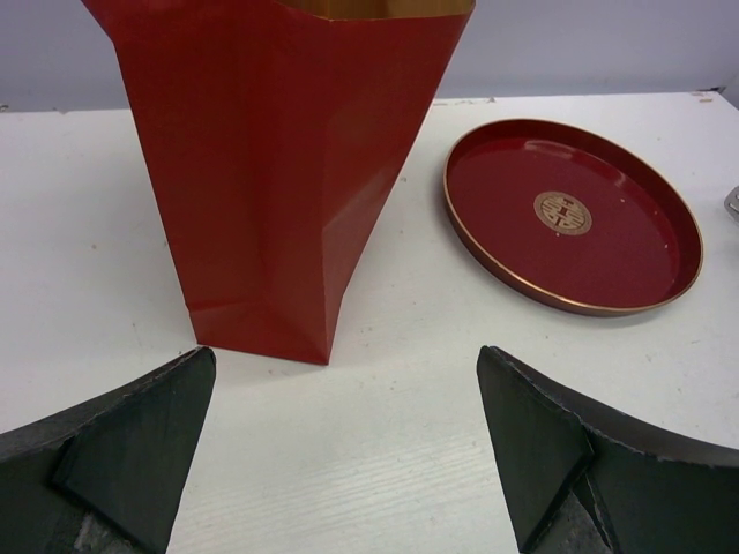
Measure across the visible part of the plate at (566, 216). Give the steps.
Real size ≈ 30.0 cm
Opposite edges: (448, 158), (694, 281)
Apparent size = sqrt((694 - 448)^2 + (281 - 158)^2) = 275 px
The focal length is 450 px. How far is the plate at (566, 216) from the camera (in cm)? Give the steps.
Distance = focal length * real size / apparent size = 450 * 30.0 / 275 = 49.1 cm
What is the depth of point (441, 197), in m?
0.524
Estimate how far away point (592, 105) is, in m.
0.696
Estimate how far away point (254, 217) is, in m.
0.284
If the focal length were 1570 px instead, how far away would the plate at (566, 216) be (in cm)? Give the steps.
Distance = focal length * real size / apparent size = 1570 * 30.0 / 275 = 171.3 cm
